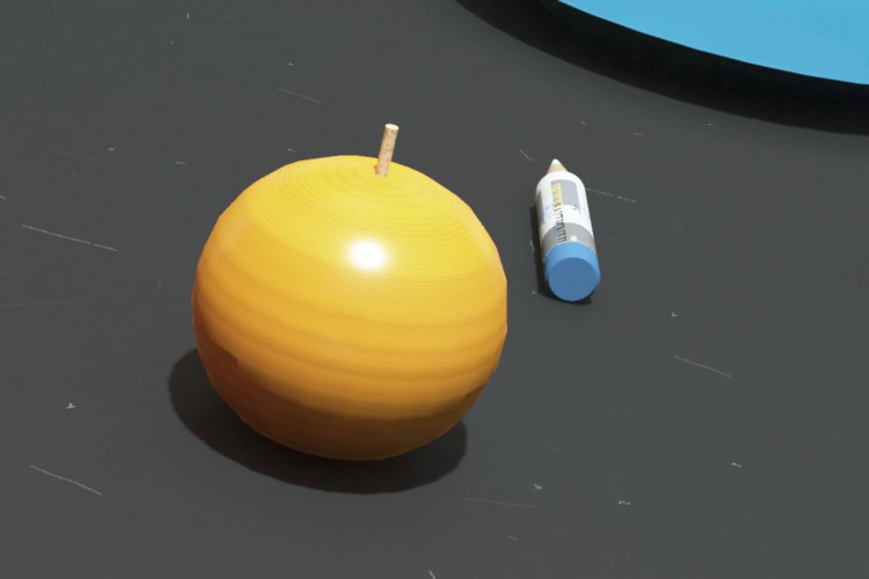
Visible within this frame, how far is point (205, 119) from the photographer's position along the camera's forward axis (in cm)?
55.8

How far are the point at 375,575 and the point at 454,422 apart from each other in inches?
1.63

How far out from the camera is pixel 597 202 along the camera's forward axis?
1.867ft

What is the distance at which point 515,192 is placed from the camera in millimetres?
561

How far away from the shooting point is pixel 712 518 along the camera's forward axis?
1.341 feet

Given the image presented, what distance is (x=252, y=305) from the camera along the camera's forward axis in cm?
36.6

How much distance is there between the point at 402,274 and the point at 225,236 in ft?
0.12

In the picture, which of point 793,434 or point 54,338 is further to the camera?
point 793,434

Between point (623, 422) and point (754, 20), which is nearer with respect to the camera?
point (623, 422)

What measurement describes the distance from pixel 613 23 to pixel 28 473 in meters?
0.36

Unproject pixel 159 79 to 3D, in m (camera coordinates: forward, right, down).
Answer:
(0.580, -0.082, -0.063)

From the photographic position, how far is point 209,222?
49.1 cm

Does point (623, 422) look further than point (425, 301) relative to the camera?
Yes

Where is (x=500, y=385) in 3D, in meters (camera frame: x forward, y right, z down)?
(0.443, 0.015, 0.022)

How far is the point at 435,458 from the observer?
405mm

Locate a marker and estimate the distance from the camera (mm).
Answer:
[566,236], 500 mm

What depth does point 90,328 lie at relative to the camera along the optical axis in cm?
42.3

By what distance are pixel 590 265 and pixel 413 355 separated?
5.27 inches
